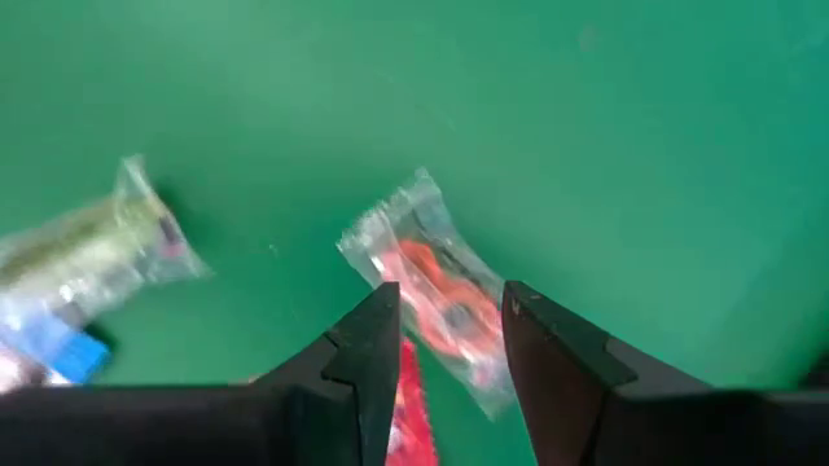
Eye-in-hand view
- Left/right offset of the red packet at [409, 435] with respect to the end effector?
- Should be 11 mm left.
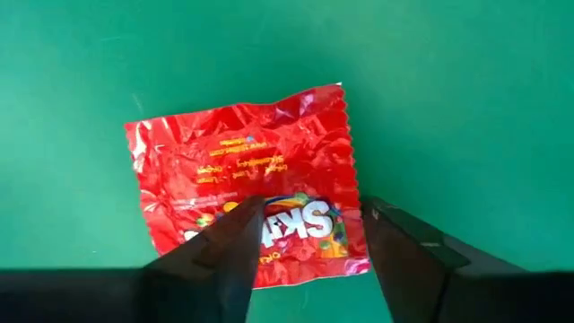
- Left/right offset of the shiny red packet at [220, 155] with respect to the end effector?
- Should be 32 mm left.
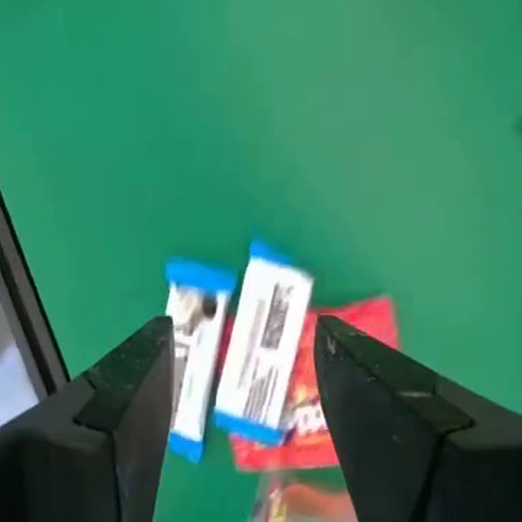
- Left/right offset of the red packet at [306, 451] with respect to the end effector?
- Should be 38 mm right.
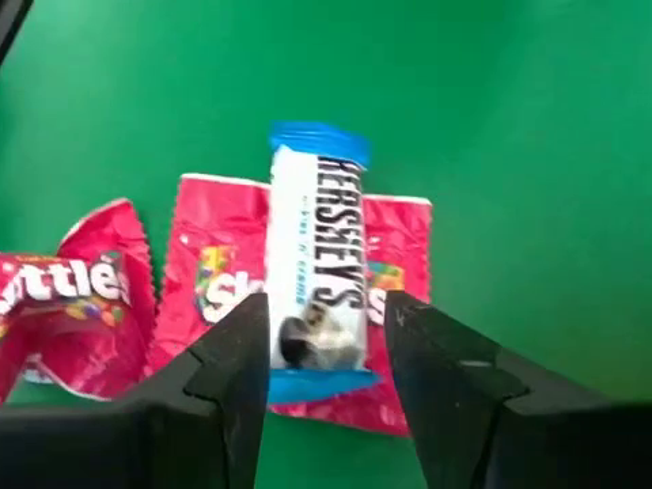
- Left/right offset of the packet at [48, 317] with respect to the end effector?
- Should be 76 mm left.
